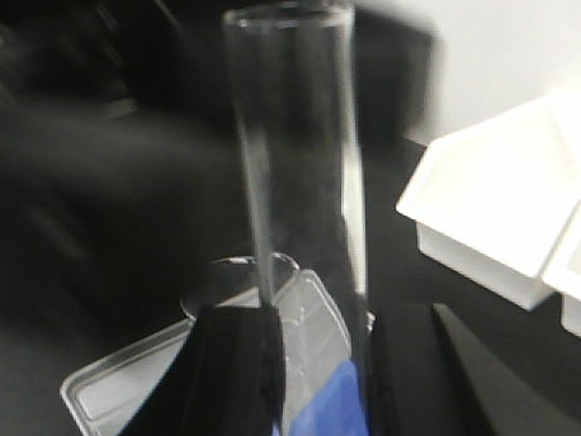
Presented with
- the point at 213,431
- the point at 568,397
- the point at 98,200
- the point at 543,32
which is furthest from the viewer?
the point at 543,32

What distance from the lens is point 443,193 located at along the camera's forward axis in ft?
1.984

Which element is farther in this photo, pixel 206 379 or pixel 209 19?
pixel 209 19

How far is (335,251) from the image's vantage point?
0.341 feet

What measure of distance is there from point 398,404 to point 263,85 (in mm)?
49

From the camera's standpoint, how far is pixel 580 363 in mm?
505

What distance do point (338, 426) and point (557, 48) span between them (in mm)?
658

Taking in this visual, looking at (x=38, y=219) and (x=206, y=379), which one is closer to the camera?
(x=206, y=379)

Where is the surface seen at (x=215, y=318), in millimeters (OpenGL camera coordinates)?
(-12, -16, -102)

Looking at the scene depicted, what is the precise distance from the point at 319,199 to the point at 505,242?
60.6cm

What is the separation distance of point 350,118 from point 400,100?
0.252 feet

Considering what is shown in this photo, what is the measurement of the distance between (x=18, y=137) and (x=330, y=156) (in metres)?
0.054

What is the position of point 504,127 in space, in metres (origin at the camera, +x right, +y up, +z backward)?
(0.224, 0.095, -0.645)

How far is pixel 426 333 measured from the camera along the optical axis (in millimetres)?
96

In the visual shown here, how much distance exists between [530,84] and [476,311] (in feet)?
0.955

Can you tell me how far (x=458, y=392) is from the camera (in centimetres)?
8.2

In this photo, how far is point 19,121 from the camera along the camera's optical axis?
0.113 m

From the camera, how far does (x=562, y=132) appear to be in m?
0.677

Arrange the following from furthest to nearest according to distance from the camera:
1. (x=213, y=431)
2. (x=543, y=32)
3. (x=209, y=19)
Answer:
(x=543, y=32), (x=209, y=19), (x=213, y=431)

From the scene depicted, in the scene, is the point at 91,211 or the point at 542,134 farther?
the point at 542,134

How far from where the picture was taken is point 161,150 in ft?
0.369

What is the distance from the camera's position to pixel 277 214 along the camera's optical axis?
0.100 metres

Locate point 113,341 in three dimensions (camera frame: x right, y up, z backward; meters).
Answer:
(-0.153, -0.107, -0.558)
